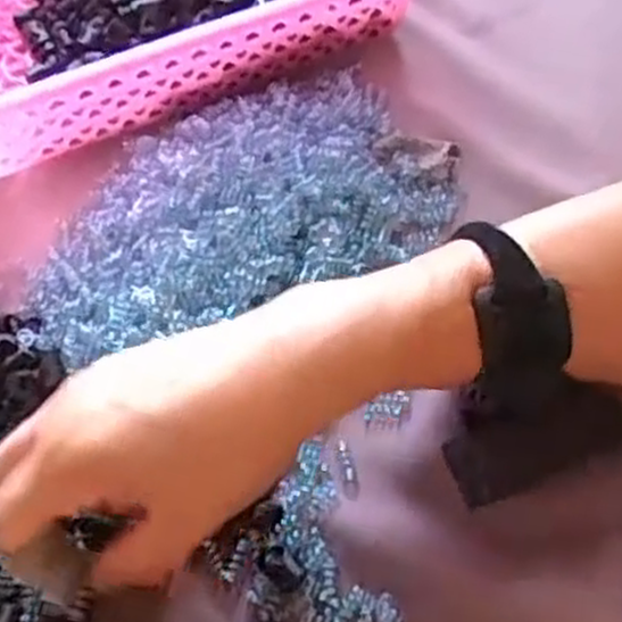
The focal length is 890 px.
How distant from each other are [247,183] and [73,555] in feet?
0.622

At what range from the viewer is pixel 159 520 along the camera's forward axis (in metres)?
0.329

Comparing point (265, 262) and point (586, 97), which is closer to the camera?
point (265, 262)

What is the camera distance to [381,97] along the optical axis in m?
0.497

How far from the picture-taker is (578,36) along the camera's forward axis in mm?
526

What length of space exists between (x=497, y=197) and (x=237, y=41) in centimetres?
15.9

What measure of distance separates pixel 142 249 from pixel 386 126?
149mm

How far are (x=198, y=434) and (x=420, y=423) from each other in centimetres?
11.9

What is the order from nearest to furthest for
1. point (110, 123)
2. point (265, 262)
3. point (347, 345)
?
1. point (347, 345)
2. point (265, 262)
3. point (110, 123)

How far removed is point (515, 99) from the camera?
19.70 inches

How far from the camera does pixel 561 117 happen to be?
0.495 metres

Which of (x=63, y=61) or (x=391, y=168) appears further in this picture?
(x=63, y=61)

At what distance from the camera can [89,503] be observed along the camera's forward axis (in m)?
0.320

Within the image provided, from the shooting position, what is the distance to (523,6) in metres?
0.534

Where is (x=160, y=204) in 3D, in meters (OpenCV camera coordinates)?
(-0.073, -0.054, 0.446)

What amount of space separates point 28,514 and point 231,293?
139mm

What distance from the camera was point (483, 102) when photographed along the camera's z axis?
1.639ft

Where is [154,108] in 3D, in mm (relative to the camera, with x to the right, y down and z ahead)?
(-85, -111, 486)

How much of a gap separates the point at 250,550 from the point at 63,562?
0.244ft

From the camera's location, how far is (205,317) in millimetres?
413

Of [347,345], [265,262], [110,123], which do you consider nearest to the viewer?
[347,345]

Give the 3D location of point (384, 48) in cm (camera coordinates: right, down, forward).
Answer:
(4.4, -15.6, 51.3)

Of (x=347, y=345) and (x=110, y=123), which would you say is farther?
(x=110, y=123)
